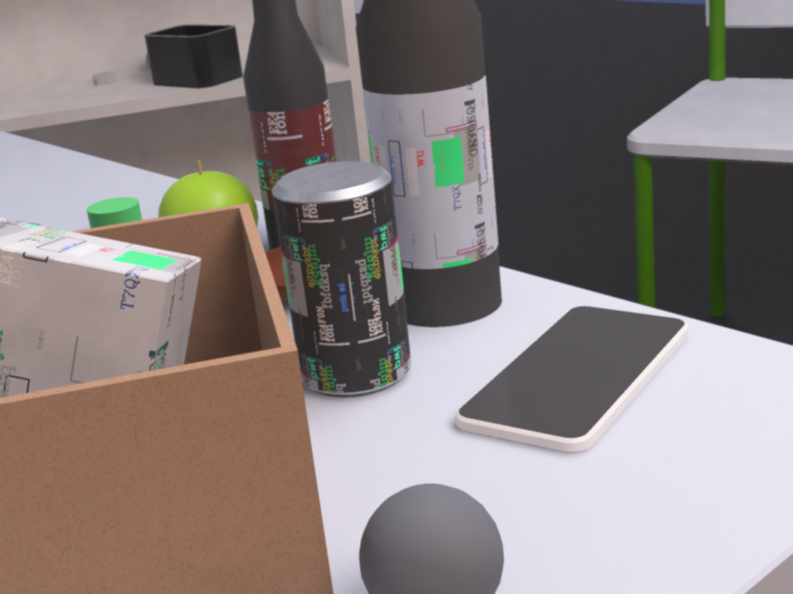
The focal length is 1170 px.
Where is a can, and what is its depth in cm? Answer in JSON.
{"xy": [344, 277], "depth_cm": 63.3}
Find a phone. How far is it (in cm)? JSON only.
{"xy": [573, 379], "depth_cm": 63.9}
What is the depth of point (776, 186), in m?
2.96
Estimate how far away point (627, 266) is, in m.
2.56
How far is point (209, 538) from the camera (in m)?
0.46
